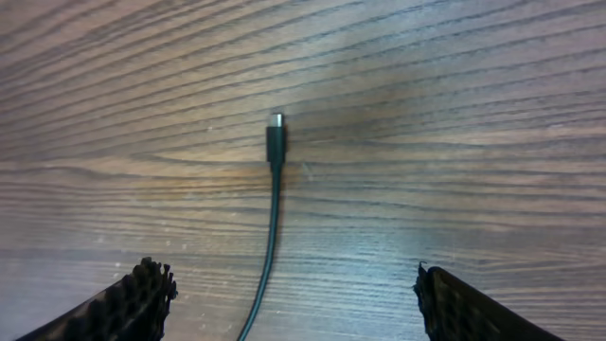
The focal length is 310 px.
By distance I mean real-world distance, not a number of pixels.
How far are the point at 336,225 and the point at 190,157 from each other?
0.330 ft

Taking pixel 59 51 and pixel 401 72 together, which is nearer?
pixel 401 72

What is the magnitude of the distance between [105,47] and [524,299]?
0.289 m

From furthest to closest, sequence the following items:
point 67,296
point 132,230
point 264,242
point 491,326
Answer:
point 67,296 → point 132,230 → point 264,242 → point 491,326

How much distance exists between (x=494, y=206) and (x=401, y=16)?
0.358ft

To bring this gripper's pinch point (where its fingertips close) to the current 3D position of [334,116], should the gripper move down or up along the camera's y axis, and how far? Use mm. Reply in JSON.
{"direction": "up", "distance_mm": 64}

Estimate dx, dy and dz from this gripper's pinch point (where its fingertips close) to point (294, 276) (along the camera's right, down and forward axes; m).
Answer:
(-0.004, 0.036, 0.107)

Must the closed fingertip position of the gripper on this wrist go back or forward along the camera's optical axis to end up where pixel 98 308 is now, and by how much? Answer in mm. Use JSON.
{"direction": "back", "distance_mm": 31}

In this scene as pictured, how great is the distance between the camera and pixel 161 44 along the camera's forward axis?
0.587 feet

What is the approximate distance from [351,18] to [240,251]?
0.509 feet

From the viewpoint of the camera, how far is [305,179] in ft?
0.596

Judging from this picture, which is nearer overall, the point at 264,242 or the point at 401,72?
the point at 401,72

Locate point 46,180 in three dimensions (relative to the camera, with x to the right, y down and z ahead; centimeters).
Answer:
(-18.9, 0.8, 22.8)

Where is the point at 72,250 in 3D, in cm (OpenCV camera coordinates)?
(-18.1, 6.5, 24.2)

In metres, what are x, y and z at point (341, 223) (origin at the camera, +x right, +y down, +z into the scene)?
(0.025, 0.032, 0.184)

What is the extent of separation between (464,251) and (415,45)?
11.5 cm

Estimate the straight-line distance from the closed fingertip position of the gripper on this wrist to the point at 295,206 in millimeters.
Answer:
94

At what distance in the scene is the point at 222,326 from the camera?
22.8cm

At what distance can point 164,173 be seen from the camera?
20.3cm

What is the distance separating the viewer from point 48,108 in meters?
0.210

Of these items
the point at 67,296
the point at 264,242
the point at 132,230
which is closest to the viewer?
the point at 264,242

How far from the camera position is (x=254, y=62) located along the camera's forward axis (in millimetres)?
170

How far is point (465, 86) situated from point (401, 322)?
0.477ft

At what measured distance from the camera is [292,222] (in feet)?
0.628

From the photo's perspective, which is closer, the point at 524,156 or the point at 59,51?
the point at 524,156

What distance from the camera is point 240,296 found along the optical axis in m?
0.216

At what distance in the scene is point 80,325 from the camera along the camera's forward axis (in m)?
0.058
